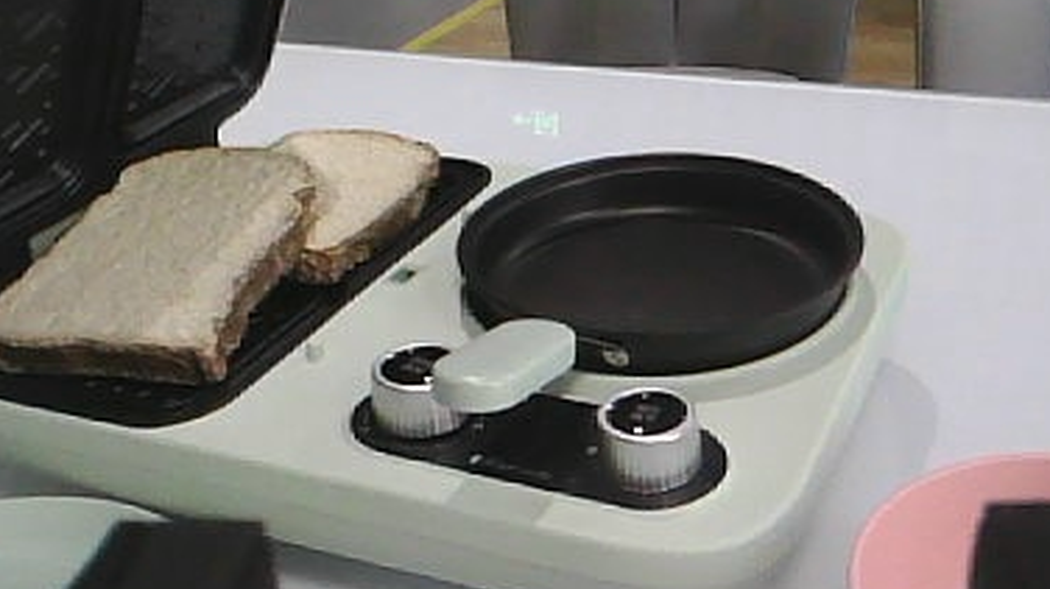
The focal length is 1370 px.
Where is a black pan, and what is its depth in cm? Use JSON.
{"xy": [682, 261], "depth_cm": 58.1}
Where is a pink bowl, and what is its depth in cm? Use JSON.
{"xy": [911, 559], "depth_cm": 41.7}
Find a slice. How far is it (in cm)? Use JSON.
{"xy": [146, 294], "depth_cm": 52.5}
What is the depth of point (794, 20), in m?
1.767
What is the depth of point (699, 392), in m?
0.477
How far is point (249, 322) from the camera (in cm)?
54.2
